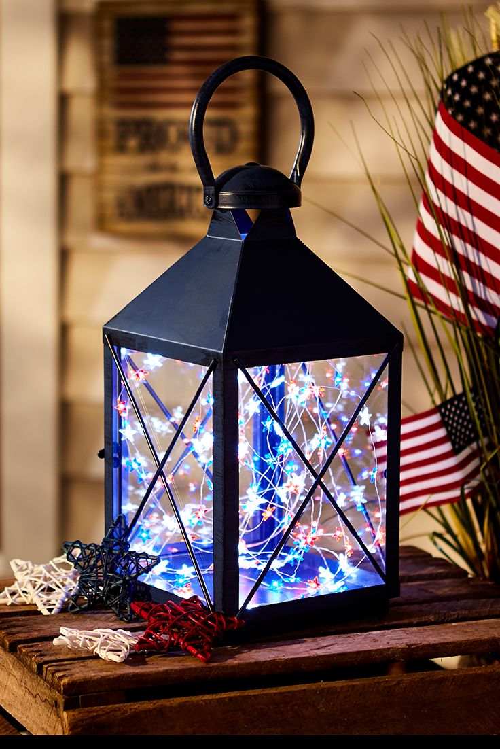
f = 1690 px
the lantern glass panel @ x=183, y=472 distance to camera: 1.210 m
range to the lantern handle: 1.179 m
the black metal lantern observed depth: 1.168 m
range the lantern handle @ x=210, y=90 to the lantern roof @ x=252, y=301: 0.153 m
range to the lantern metal frame: 1.135 m
estimated depth of the lantern roof: 1.156 m
